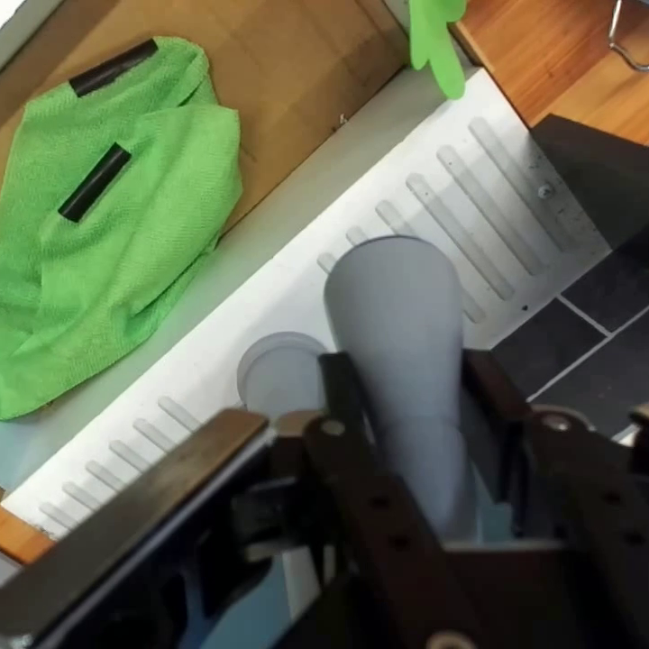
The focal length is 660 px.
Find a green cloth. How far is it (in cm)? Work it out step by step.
Pixel: (79, 282)
Opposite edges: (17, 416), (181, 40)
Apparent size = √((181 - 17)² + (416 - 40)²) = 410 px
Real size ≈ 23.2 cm
Distance = focal length × real size / apparent size = 660 × 23.2 / 410 = 37.3 cm
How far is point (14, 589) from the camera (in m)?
0.08
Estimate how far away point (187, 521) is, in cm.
9.8
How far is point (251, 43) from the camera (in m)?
0.36
